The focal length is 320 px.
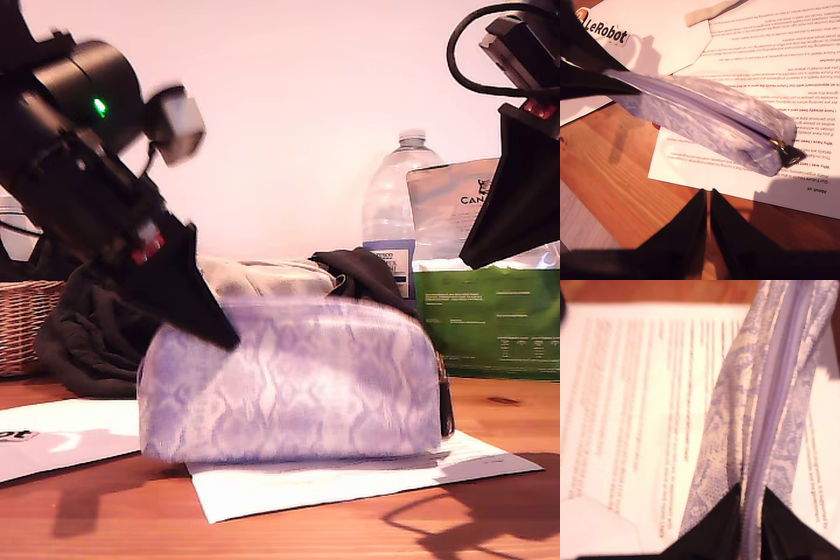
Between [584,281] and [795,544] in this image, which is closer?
[795,544]

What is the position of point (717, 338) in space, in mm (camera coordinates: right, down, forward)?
(14, -66, 260)

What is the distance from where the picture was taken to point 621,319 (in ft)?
0.901

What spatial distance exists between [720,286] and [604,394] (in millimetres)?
141

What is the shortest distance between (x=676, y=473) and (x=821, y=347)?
5.98 inches

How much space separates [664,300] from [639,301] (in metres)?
0.021

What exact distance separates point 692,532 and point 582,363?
201mm

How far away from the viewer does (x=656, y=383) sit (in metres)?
0.245

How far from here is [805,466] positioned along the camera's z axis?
8.21 inches

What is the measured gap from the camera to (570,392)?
24.6cm

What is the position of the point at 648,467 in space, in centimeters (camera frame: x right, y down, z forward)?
(-3.4, 3.1, 21.7)

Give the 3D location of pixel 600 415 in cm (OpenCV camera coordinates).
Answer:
(-6.9, -0.3, 23.6)

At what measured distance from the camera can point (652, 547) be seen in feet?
0.641

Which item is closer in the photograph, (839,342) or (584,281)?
(839,342)

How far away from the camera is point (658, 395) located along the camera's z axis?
240 millimetres

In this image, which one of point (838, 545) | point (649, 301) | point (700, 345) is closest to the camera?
point (838, 545)

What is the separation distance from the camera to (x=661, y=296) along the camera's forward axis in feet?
0.934

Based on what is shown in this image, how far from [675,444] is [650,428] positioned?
22 millimetres

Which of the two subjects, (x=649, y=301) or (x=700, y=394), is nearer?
(x=700, y=394)

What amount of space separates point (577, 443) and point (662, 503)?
73 millimetres

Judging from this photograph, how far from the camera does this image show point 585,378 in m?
0.251

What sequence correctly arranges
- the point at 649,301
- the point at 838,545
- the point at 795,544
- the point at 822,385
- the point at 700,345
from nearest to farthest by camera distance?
1. the point at 795,544
2. the point at 838,545
3. the point at 822,385
4. the point at 700,345
5. the point at 649,301

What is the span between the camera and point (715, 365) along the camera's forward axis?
24.8 centimetres
